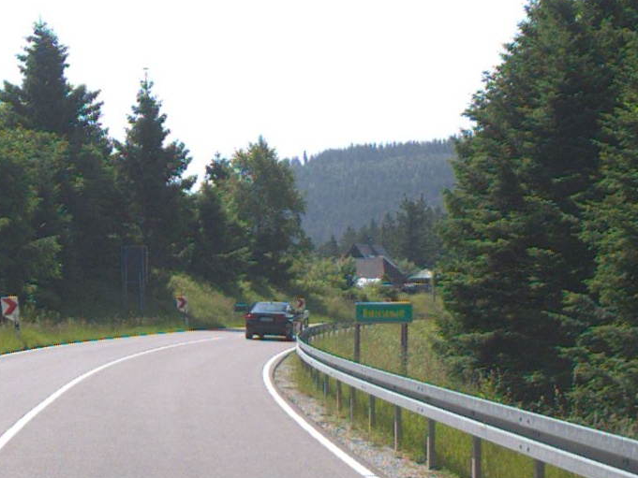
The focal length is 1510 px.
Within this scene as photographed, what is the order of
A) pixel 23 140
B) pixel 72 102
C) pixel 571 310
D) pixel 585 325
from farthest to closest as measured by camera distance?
pixel 72 102, pixel 23 140, pixel 571 310, pixel 585 325

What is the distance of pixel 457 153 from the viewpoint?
50708 millimetres

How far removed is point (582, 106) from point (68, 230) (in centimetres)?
3429

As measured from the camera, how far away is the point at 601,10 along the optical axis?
47338mm

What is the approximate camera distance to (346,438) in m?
17.9

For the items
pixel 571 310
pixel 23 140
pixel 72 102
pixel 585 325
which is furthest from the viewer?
pixel 72 102

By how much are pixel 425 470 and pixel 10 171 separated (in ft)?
161

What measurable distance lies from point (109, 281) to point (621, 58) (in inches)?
1566

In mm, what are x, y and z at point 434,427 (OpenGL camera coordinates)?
(1136, -1780, -15166)

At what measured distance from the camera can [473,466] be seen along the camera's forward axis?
1469cm

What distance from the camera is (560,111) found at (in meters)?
39.1

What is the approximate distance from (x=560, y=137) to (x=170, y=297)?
42317 mm

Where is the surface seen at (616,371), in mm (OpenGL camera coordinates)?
(5727, -2480, -30102)

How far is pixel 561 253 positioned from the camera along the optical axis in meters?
38.1

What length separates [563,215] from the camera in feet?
121

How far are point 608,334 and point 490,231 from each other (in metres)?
9.91

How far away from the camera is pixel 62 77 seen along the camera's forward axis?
7848cm

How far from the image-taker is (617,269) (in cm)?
2919

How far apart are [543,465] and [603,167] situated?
25942 millimetres

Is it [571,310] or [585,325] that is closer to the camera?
[585,325]

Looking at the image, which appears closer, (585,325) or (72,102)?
(585,325)

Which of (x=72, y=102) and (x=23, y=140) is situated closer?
(x=23, y=140)

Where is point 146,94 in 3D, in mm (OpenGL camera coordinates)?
(-9077, 7300, -79687)
